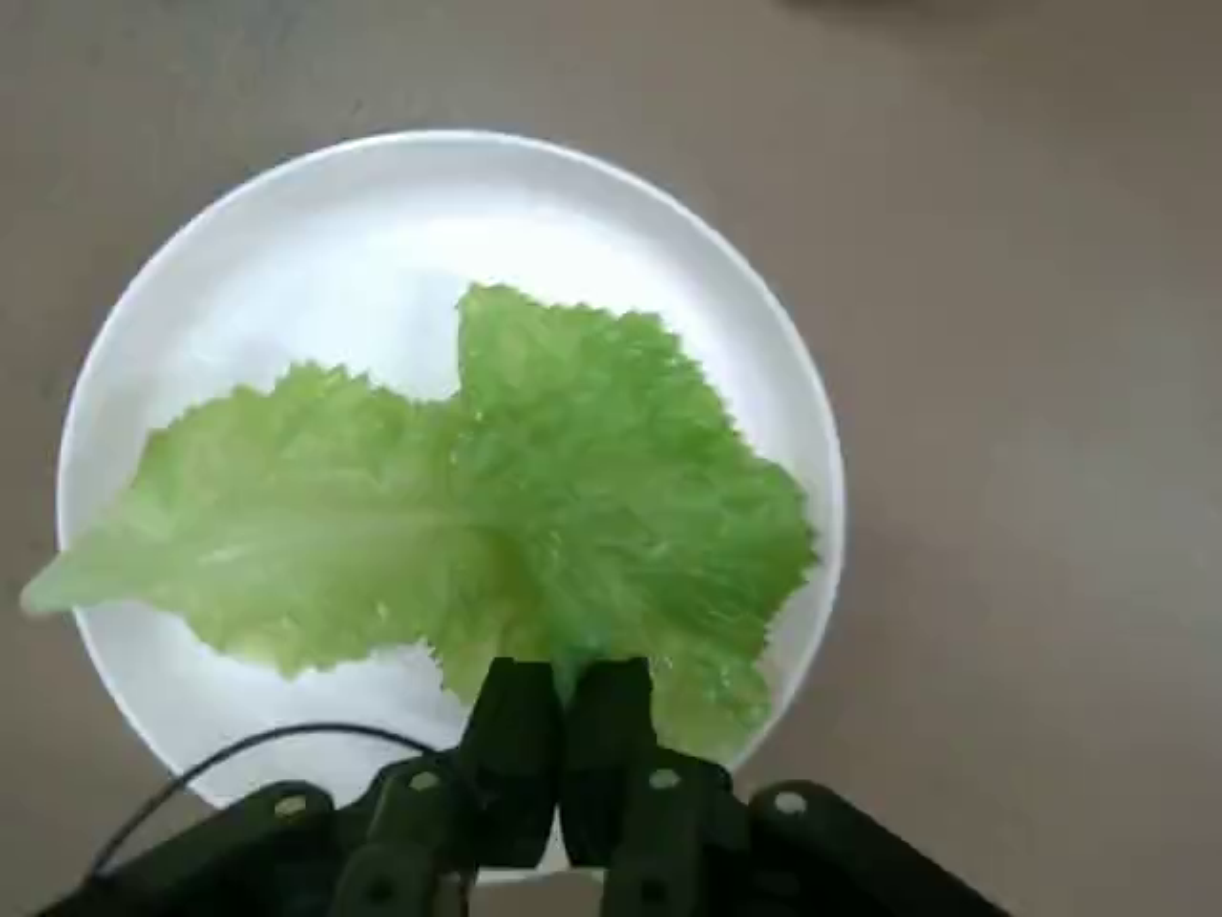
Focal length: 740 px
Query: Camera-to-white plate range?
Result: The depth of the white plate is 0.18 m.
